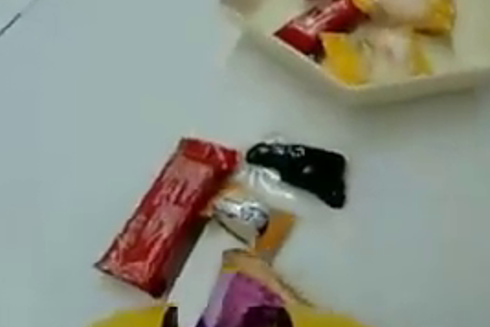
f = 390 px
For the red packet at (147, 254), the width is 3.1 centimeters.
